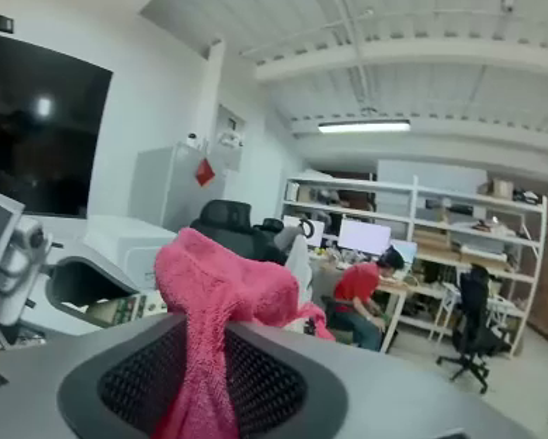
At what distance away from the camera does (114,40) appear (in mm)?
1002

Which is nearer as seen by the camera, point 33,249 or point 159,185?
point 33,249

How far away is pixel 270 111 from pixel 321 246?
2146mm

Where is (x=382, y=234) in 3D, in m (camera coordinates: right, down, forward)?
(1.353, 0.184, 2.652)

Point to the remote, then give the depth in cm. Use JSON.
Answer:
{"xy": [114, 308], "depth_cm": 15.9}

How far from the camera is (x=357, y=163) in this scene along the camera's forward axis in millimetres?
4405

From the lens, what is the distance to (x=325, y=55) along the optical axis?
187.9 cm

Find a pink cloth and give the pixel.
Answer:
[205,360]

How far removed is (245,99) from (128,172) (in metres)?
1.545

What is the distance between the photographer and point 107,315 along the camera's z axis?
15.2 cm

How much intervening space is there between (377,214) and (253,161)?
73.40 inches

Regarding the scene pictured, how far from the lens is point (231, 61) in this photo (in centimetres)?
190.7

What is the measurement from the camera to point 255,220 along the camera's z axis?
307.9cm

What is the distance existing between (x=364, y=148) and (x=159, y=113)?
10.913 ft

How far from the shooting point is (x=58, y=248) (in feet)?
0.437

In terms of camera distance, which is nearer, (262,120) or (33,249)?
(33,249)

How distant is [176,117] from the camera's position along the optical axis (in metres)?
1.661

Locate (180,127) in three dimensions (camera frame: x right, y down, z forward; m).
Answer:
(-0.832, -0.872, 1.726)
